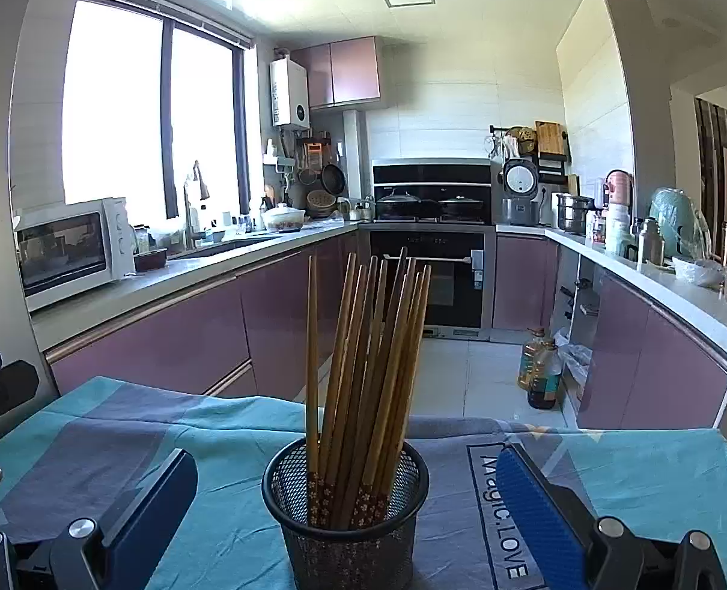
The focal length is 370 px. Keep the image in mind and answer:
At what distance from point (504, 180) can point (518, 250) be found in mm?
599

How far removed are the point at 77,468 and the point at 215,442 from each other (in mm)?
160

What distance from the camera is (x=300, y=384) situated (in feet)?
5.62

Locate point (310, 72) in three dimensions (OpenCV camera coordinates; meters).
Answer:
(-0.387, -1.796, 2.529)

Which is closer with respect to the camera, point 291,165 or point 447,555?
point 447,555

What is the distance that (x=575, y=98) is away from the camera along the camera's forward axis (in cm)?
200.3

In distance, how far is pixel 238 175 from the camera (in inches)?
92.74

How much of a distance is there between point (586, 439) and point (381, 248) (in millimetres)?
2211

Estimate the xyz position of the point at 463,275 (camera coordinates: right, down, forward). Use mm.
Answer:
(650, -139, 2343)

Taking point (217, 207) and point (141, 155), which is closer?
point (141, 155)

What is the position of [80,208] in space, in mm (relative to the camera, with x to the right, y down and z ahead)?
(-723, -259, 732)

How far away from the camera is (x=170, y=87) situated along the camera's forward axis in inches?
61.80

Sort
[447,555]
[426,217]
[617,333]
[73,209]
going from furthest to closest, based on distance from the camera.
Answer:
[426,217]
[617,333]
[73,209]
[447,555]

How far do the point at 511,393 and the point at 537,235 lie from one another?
1.00 m

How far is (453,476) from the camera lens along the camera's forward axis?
0.28 metres

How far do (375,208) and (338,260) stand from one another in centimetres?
77.5

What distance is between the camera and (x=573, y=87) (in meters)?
1.99

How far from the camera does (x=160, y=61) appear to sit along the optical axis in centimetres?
146.1

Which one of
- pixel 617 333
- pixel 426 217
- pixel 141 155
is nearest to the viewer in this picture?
pixel 617 333

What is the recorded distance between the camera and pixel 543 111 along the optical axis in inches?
93.05

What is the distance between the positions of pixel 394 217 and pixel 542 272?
1061 millimetres

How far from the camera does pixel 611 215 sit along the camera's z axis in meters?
1.43

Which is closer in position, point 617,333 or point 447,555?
point 447,555
